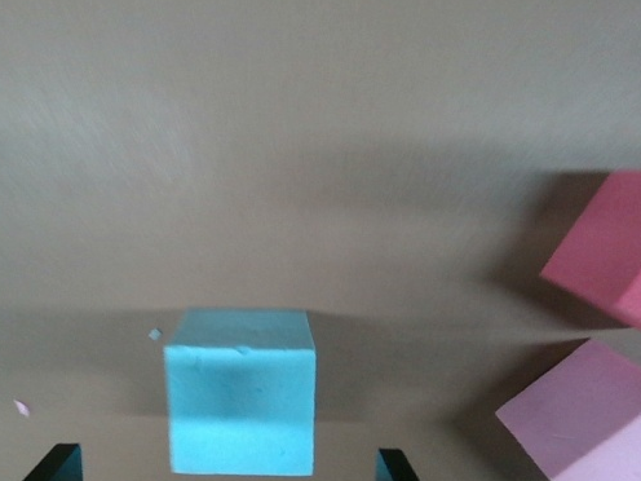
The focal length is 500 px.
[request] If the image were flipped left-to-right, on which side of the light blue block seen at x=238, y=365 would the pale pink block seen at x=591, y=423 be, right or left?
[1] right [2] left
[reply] 2
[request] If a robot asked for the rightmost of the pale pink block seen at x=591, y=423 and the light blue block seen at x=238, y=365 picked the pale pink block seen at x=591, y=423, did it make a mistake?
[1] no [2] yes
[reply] 1
